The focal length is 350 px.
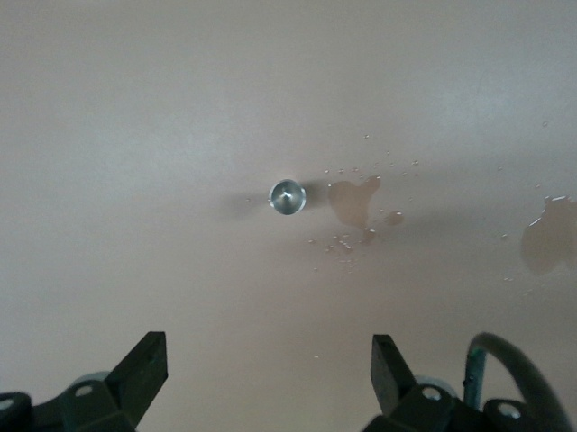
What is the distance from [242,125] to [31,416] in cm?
52.4

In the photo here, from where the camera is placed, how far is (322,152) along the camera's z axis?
0.587 meters

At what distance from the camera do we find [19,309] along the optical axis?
627 mm

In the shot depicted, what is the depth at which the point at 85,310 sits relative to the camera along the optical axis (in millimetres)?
628

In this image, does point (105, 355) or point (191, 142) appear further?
point (105, 355)

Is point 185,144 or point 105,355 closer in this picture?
point 185,144

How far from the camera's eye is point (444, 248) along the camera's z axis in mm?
617

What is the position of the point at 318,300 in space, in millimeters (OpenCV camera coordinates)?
(49, 145, 630)

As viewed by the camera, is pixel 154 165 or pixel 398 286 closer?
pixel 154 165

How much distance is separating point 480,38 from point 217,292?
0.615 m

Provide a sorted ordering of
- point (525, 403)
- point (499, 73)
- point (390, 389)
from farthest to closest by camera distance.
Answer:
point (499, 73) > point (390, 389) > point (525, 403)

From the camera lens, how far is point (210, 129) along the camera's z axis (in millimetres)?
580

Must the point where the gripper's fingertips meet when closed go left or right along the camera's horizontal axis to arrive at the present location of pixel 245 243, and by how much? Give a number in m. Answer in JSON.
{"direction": "left", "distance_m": 0.069}

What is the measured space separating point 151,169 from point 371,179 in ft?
1.225

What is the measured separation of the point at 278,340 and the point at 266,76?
0.463 metres

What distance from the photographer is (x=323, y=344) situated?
0.644 meters

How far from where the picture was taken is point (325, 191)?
598 mm

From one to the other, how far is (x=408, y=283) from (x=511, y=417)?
559 millimetres

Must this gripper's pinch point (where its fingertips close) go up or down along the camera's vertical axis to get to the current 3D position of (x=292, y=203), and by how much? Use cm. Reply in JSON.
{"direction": "up", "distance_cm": 8.5}

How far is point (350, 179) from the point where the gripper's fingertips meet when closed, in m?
0.464

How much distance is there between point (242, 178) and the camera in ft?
1.946

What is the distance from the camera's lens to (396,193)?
60.0 cm

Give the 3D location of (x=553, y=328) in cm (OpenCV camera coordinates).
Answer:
(48.7, 20.1, 64.4)

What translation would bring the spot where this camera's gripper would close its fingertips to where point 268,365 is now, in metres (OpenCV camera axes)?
(-0.033, 0.210, 0.485)

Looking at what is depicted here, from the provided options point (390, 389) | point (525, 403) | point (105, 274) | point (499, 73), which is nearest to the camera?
point (525, 403)

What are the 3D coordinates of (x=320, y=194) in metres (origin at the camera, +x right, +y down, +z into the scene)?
(0.050, -0.043, 0.599)

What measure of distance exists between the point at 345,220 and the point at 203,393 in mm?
422
